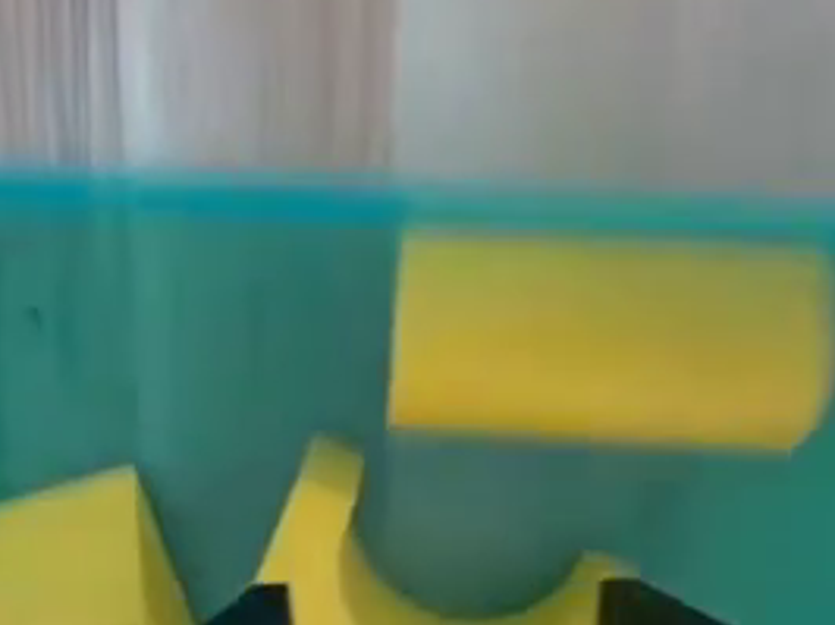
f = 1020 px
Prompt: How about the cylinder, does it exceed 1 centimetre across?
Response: Yes

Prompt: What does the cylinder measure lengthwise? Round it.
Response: 6 centimetres

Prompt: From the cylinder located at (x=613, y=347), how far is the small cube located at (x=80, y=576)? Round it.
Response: 9 centimetres

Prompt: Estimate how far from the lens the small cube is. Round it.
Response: 17 centimetres

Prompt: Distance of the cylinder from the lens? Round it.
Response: 14 centimetres

